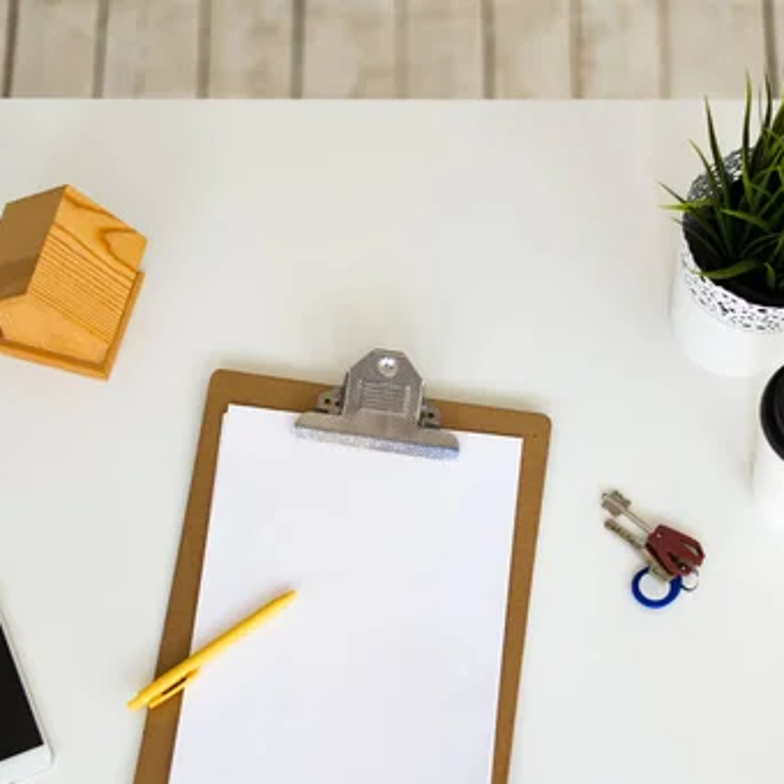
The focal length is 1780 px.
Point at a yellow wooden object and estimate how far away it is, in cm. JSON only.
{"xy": [61, 282], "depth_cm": 122.6}
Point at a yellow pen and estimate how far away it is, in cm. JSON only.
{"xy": [206, 656], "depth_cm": 120.0}
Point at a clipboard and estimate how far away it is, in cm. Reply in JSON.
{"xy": [192, 586], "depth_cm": 123.0}
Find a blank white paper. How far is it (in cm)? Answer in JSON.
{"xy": [349, 642], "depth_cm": 120.3}
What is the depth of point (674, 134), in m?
1.314
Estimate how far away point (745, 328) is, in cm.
120.1
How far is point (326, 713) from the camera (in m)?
1.191
